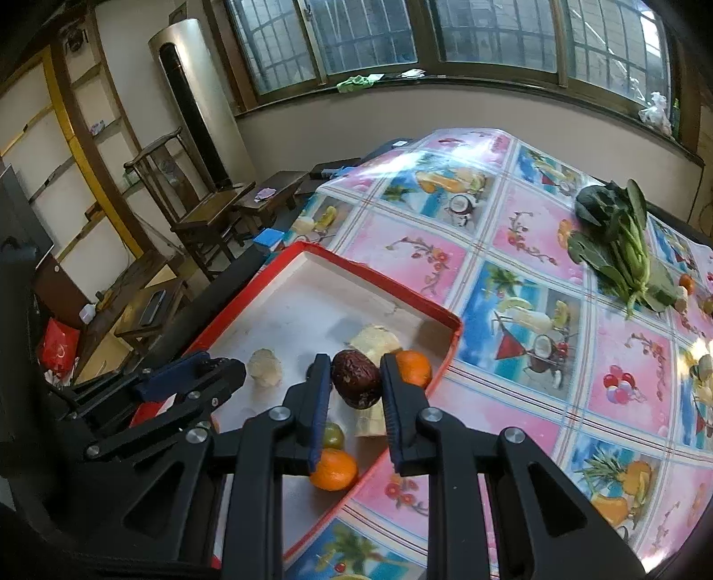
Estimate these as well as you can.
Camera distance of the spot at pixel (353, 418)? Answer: about 7.5 inches
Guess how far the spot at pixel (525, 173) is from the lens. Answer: about 11.9 inches
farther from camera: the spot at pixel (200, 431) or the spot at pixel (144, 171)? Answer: the spot at pixel (144, 171)
